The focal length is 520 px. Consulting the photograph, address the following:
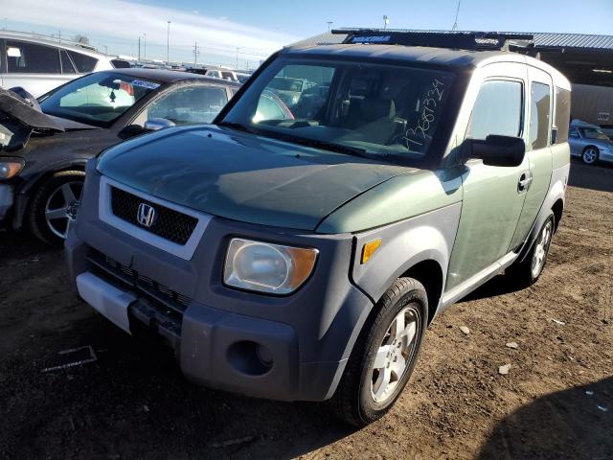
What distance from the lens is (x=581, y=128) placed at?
19344mm

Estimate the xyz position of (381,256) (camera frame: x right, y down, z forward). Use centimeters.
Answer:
(34, 12, 233)

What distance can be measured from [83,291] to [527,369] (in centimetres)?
285

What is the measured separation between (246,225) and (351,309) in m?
0.56

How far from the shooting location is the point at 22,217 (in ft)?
14.1

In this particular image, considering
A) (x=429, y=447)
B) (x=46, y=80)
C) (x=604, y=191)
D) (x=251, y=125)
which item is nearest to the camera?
(x=429, y=447)

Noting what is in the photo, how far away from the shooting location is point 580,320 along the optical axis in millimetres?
4441

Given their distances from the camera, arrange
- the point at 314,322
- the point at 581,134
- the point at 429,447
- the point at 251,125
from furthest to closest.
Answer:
the point at 581,134 → the point at 251,125 → the point at 429,447 → the point at 314,322

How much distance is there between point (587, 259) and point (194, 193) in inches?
217

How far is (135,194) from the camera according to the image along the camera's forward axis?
252 cm

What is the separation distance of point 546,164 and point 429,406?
7.45 ft

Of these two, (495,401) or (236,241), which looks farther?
(495,401)

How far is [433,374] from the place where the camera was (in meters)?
3.32

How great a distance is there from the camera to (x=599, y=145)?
18.3 metres

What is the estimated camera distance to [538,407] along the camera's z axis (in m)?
3.11

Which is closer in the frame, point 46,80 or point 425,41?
point 425,41

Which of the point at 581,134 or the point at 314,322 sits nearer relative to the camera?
the point at 314,322

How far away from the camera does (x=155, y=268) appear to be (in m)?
2.33

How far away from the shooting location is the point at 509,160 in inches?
110

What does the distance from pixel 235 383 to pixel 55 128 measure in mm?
3331

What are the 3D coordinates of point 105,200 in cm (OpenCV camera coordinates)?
(-104, -15, 270)

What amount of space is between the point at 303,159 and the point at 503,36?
2213 millimetres

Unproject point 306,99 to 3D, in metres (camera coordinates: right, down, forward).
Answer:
(0.00, -0.90, 3.58)
